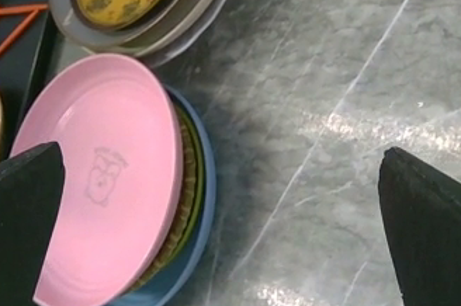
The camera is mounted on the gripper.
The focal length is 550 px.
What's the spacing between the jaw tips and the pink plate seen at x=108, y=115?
0.320 m.
